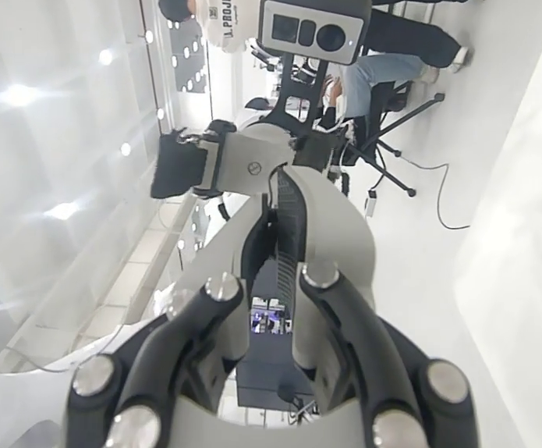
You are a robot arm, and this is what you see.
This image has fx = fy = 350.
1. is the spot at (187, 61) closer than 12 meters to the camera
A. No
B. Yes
B.
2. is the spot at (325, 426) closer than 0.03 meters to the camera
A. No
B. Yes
A.
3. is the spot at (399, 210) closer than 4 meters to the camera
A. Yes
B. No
A.
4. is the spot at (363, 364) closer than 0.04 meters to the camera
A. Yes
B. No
B.
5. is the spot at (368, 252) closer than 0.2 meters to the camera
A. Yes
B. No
A.
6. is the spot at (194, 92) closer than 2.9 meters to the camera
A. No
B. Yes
A.
